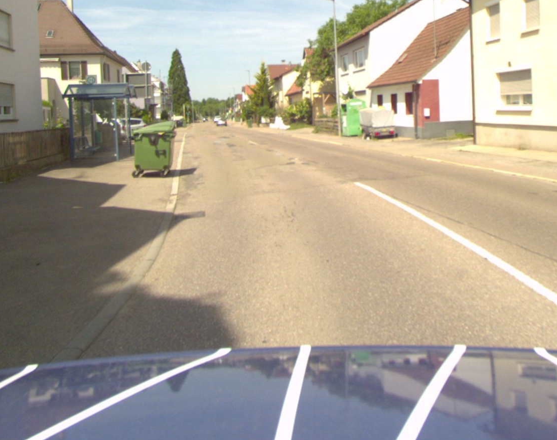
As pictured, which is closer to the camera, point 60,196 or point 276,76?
point 60,196

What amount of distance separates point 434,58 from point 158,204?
16464 mm

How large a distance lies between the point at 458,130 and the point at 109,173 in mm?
15289

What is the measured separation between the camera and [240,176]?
12.5 meters

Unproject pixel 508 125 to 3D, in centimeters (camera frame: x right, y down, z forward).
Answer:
(766, -309, 1440)

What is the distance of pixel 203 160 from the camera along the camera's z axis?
57.7ft

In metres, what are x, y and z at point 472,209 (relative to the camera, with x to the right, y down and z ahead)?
(2.98, -0.17, 6.94)

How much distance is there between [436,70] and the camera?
1997cm

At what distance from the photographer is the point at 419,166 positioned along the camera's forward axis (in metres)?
12.4

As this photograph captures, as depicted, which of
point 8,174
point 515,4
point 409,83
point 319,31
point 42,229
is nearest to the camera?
point 42,229

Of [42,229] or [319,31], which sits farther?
[319,31]

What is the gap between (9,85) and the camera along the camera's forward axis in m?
16.8

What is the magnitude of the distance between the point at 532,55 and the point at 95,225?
12689 mm

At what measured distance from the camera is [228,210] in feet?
28.0

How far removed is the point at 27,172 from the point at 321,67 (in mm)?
28501

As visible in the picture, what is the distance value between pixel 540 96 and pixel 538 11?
2578 millimetres

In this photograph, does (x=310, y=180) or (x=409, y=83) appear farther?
(x=409, y=83)

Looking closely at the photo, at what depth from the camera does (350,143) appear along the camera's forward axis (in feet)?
71.7

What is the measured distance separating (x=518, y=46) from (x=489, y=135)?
3.41 m

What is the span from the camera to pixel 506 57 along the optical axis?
45.3ft

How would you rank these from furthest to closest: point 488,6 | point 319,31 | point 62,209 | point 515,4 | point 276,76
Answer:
point 276,76
point 319,31
point 488,6
point 515,4
point 62,209

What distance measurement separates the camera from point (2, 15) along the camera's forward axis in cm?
1611

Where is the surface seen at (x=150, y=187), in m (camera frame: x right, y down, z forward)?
(-3.18, -0.89, 11.87)
